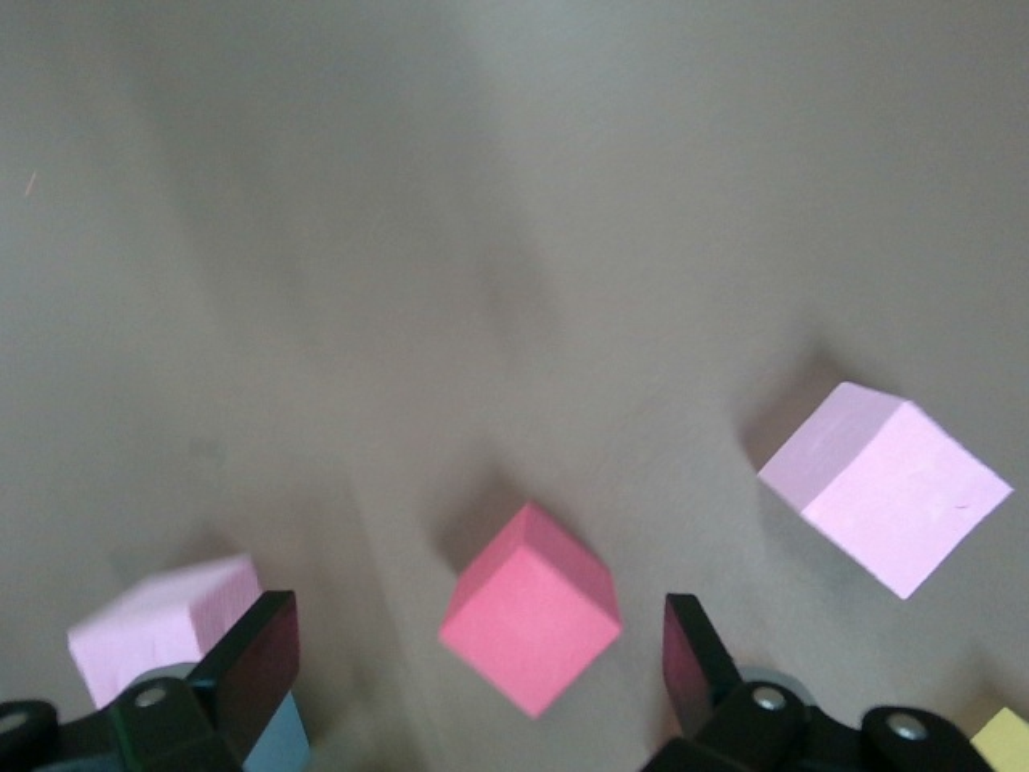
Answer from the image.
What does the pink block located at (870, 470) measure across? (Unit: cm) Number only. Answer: 8.0
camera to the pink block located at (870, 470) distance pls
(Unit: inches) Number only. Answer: 9.9
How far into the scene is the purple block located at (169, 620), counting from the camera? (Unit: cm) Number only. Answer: 28.2
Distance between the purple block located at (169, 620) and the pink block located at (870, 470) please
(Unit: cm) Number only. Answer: 31.2
